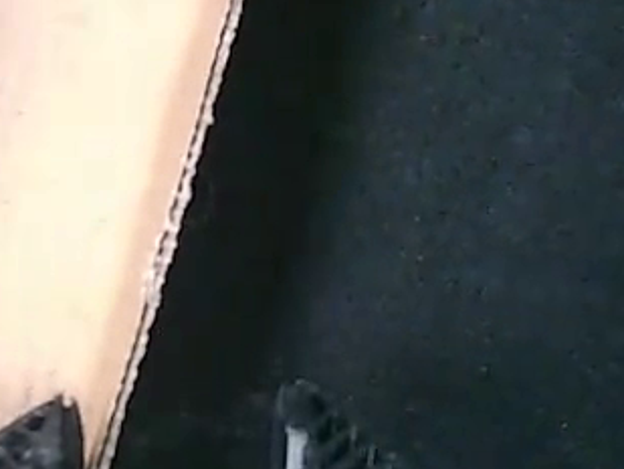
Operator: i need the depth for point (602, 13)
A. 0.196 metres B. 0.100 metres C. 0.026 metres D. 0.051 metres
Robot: A
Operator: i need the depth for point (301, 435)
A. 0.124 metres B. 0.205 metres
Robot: A
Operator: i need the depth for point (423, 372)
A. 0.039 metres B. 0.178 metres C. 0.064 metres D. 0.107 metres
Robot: B
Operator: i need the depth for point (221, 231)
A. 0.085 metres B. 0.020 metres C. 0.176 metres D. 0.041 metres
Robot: C
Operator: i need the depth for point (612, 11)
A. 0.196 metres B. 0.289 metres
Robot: A
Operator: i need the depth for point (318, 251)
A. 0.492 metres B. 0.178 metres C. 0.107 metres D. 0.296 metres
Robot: B
